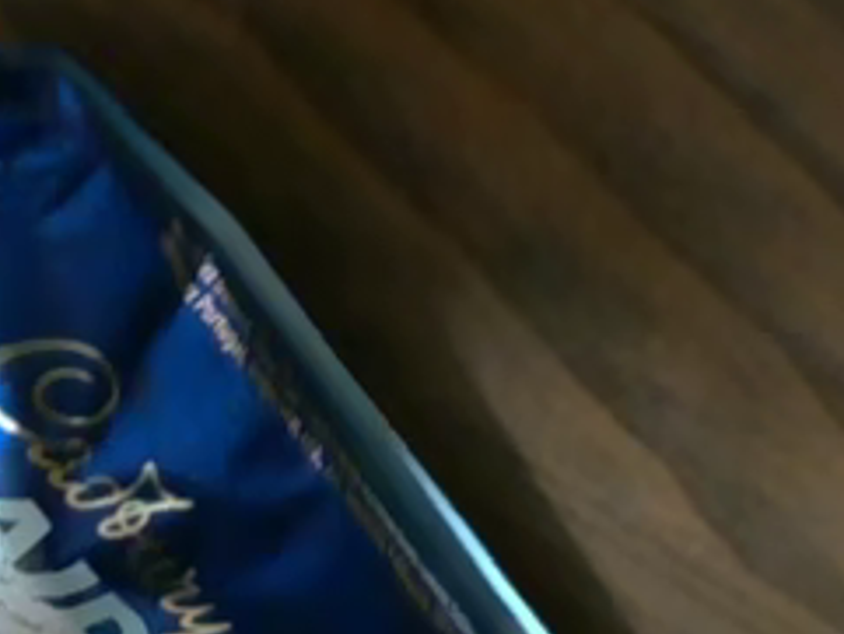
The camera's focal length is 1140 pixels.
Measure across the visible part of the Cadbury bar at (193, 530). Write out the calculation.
True size ≈ 3.4 cm
Edges: (75, 626), (364, 393)
Size in the image = √((364 − 75)² + (626 − 393)²) = 371 px
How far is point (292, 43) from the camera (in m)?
0.11
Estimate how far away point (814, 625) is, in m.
0.14
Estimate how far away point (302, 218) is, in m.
0.11
